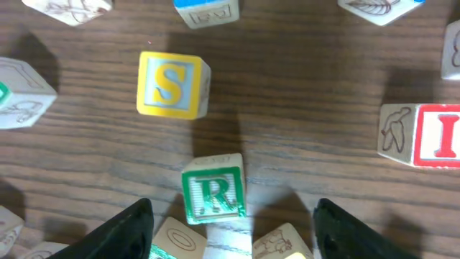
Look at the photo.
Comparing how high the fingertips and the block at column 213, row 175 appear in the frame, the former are lower.
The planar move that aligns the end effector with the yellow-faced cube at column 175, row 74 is 0.026 m to the left and 0.047 m up.
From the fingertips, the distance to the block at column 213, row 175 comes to 0.024 m.
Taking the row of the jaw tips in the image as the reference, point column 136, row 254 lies below it.
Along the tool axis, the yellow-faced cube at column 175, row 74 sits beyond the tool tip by 0.040 m.
